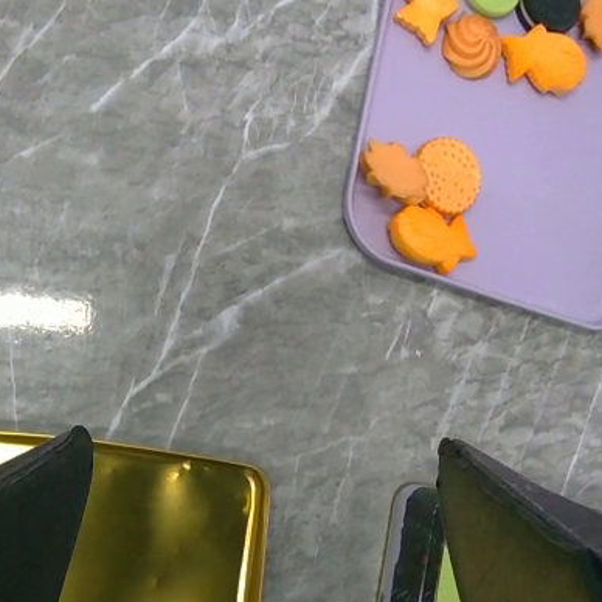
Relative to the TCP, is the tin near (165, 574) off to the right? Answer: No.
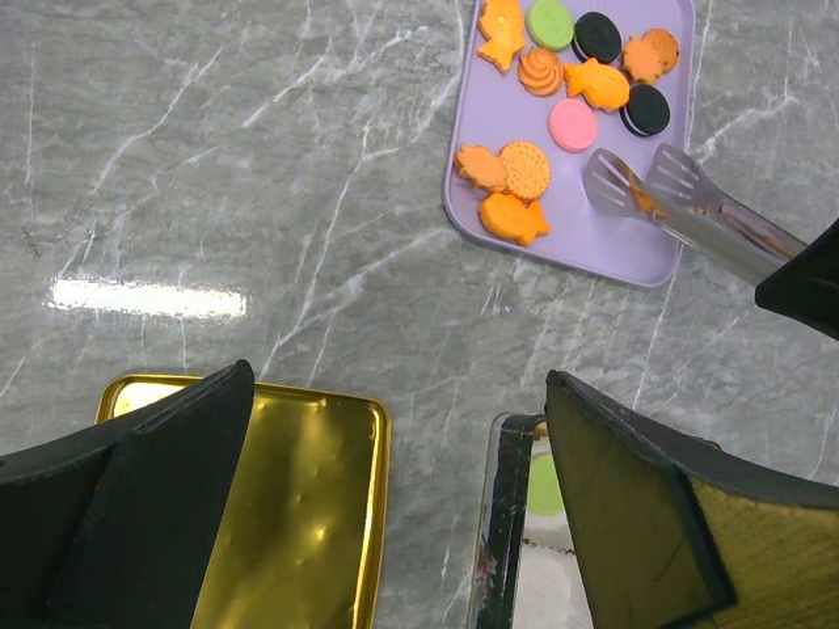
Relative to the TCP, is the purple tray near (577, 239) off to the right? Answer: Yes.
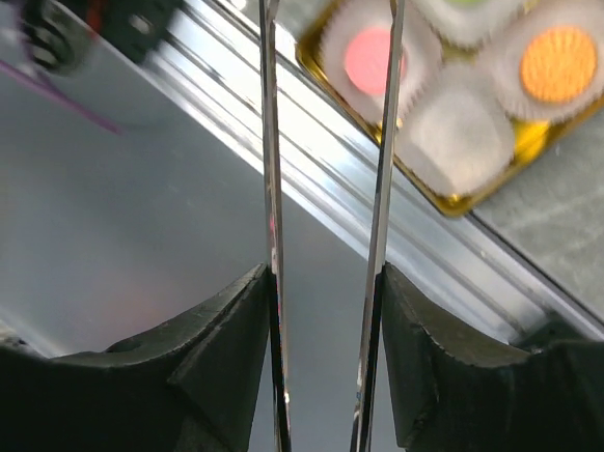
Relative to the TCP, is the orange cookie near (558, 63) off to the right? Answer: Yes.
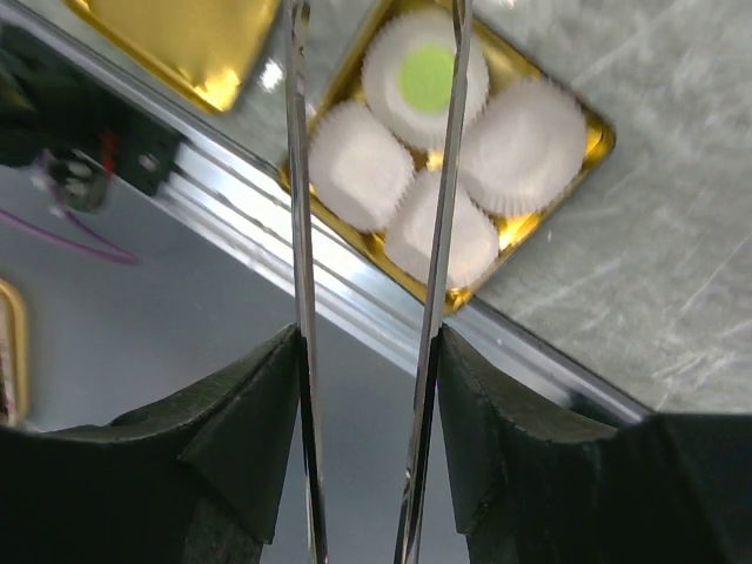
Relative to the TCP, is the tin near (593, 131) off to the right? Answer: Yes.
